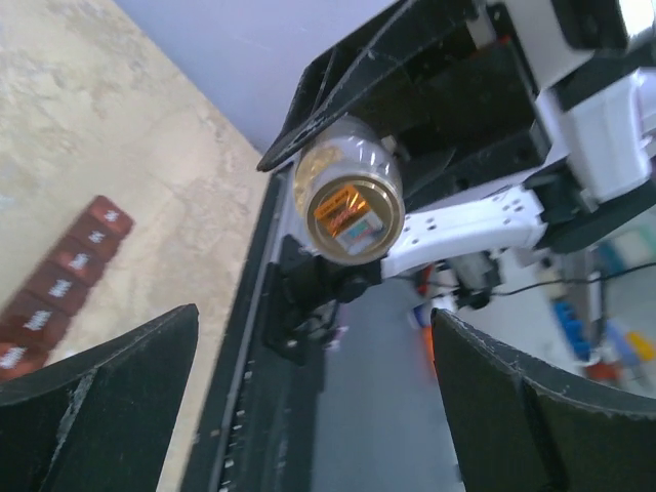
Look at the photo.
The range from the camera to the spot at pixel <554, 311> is 236.8 centimeters.
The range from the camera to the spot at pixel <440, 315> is 13.5 centimeters.
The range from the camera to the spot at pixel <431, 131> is 20.9 centimeters.
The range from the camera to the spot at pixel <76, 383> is 7.7 centimeters.
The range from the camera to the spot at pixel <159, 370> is 11.3 centimeters.
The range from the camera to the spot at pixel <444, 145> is 20.8 centimeters.
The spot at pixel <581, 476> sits 6.2 centimeters from the camera.
